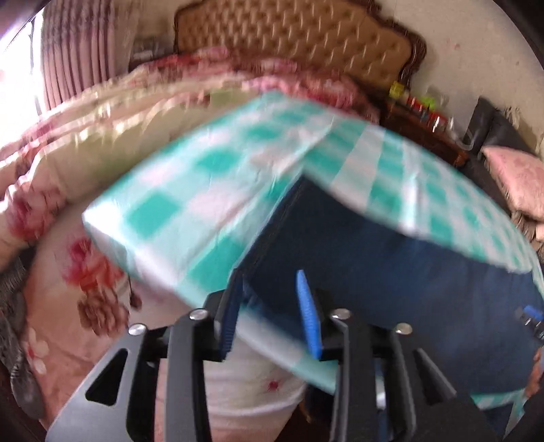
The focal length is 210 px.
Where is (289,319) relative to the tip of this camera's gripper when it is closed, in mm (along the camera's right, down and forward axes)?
(14, 39, 19)

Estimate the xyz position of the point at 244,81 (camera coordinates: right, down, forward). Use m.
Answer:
(-0.096, -0.525, 0.638)

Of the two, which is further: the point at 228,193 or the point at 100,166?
the point at 100,166

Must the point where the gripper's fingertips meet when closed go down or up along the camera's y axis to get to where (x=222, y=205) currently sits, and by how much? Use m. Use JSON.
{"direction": "up", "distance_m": 0.054}

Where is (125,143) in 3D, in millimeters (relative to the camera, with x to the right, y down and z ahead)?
(-279, -155, 311)

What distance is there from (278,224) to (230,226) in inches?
1.93

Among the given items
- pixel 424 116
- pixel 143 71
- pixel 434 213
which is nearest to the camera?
pixel 434 213

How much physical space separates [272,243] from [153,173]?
0.19 meters

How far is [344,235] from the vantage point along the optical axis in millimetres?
202

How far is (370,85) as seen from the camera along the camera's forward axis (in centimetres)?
101.7

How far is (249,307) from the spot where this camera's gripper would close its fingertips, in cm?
4.2

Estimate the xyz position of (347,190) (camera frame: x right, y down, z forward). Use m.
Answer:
(0.103, -0.045, 0.267)

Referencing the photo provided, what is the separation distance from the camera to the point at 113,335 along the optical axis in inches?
8.12

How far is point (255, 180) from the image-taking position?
0.25 meters

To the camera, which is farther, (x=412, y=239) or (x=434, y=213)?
(x=434, y=213)

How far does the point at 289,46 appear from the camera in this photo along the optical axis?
1054 millimetres

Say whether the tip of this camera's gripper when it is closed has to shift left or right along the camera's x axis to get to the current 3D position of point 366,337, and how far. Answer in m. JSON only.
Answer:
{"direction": "right", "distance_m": 0.034}

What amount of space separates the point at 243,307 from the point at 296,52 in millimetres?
1548

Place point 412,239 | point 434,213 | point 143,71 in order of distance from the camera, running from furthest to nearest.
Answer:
point 143,71 > point 434,213 > point 412,239

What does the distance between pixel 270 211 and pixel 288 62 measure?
1156mm

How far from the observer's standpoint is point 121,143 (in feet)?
1.00

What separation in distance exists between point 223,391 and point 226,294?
0.21 meters

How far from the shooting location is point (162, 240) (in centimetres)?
18.4

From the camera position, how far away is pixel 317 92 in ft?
2.13

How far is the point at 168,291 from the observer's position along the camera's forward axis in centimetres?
16.7

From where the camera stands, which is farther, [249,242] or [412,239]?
[412,239]

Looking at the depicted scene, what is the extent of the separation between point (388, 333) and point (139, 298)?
1.055 ft
